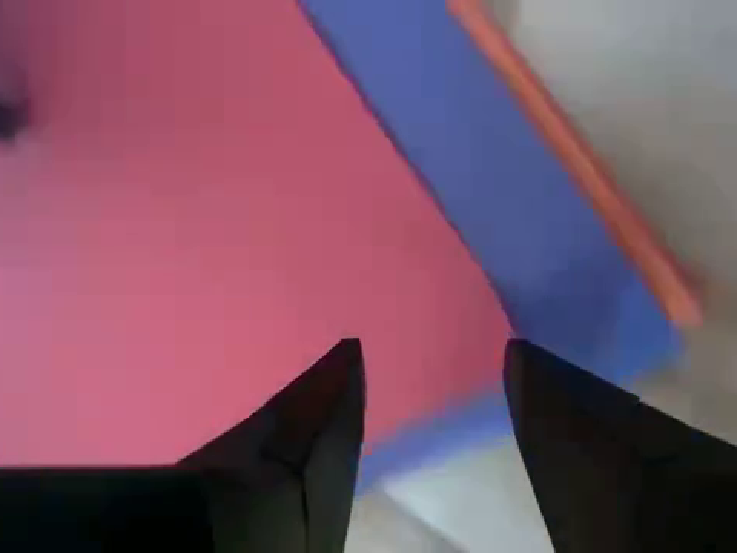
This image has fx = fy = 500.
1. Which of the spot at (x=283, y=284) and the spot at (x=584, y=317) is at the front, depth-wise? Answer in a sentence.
It looks like the spot at (x=584, y=317) is nearer.
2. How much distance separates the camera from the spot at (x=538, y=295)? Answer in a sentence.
The camera is 115 millimeters from the spot at (x=538, y=295).
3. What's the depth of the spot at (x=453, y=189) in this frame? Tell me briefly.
Looks like 118 millimeters.
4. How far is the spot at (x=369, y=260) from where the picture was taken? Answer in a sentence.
The spot at (x=369, y=260) sits about 134 millimeters away.
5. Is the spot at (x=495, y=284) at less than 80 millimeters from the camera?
no
